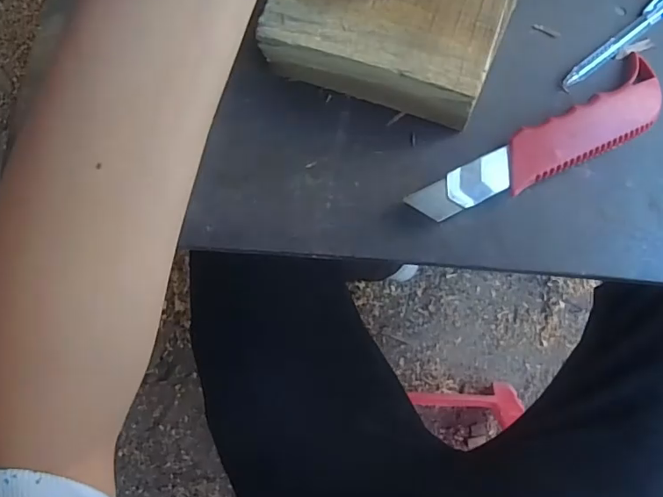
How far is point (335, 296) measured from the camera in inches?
17.96

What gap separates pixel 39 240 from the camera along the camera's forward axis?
14.3 centimetres

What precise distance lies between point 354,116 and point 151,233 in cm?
13.8

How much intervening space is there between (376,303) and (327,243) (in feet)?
2.294

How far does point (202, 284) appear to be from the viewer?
47.4 centimetres

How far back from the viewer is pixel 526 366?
0.941 meters

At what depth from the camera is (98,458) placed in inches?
7.89

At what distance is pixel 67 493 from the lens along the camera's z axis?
0.176m

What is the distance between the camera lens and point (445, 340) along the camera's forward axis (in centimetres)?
95.4

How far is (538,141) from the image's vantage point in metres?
0.246

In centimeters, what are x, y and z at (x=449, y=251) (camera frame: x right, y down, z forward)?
(5.7, 0.1, 25.8)

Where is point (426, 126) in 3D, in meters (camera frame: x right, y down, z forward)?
(0.048, -0.062, 0.268)

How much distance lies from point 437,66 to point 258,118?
9.6 cm

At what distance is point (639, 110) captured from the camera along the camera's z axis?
25.1cm

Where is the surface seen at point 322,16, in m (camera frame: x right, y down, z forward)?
(-0.006, -0.108, 0.236)
